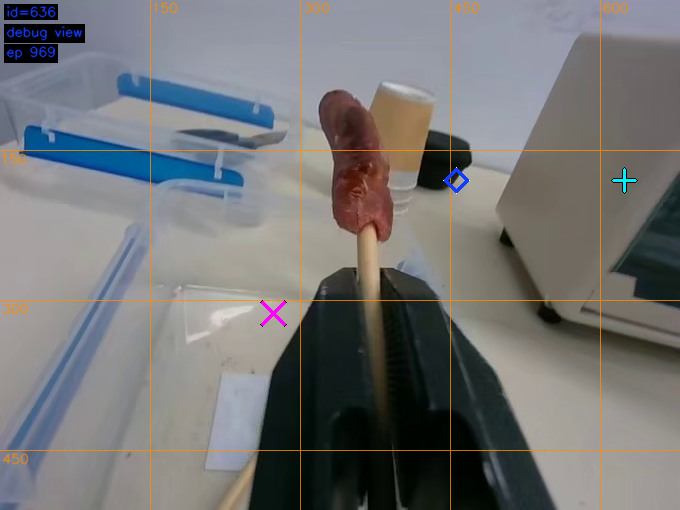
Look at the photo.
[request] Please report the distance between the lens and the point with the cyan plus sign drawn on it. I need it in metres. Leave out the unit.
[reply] 0.240
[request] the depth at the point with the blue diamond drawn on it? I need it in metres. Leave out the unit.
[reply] 0.536
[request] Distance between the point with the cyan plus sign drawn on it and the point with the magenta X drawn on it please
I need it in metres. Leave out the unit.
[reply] 0.221
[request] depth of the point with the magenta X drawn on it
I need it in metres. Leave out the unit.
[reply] 0.252
